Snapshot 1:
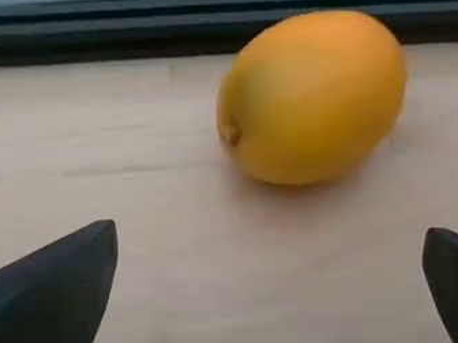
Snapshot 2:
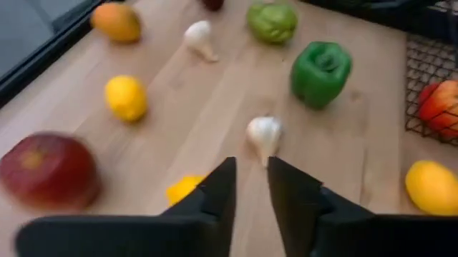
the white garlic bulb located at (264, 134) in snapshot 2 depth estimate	285 millimeters
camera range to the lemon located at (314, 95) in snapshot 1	143 millimeters
